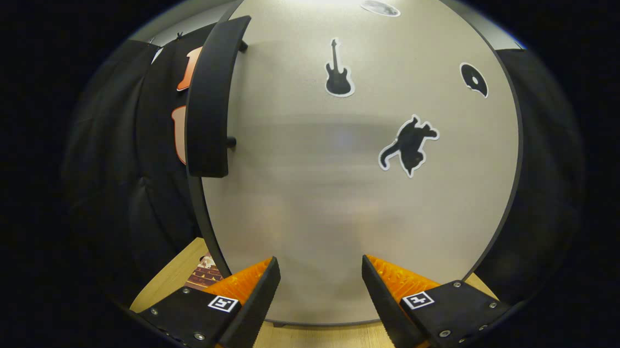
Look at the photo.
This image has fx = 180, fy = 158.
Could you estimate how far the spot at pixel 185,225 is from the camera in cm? 61.2 centimeters
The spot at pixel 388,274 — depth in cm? 9.7 centimeters
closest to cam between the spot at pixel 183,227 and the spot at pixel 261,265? The spot at pixel 261,265
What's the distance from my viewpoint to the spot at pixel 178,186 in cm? 57.6 centimeters
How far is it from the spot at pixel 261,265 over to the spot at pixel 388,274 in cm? 10.2 centimeters
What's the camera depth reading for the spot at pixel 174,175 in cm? 55.4 centimeters
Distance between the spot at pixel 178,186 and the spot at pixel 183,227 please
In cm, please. 21.8 centimeters
